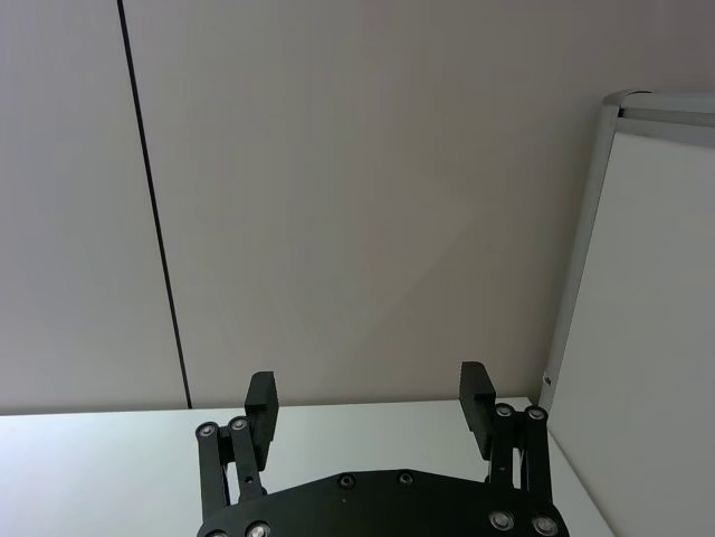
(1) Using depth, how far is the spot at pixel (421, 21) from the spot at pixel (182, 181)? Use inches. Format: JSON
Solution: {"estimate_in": 10.6}
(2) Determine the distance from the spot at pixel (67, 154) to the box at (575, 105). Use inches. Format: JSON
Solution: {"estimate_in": null}
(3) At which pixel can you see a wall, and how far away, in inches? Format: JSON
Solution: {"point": [358, 168], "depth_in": 17.1}
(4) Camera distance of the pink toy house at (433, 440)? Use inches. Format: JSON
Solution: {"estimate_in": null}
